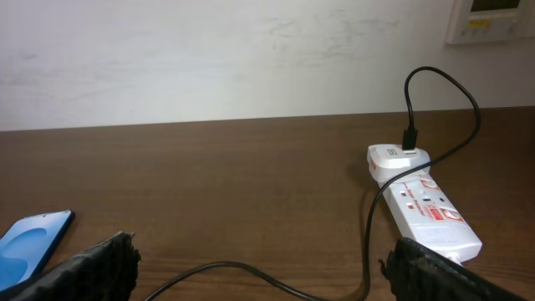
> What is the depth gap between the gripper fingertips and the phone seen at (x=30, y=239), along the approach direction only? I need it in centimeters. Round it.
Approximately 19 cm.
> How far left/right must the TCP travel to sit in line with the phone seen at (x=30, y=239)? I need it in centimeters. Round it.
29 cm left.
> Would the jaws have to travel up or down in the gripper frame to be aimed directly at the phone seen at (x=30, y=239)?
Down.
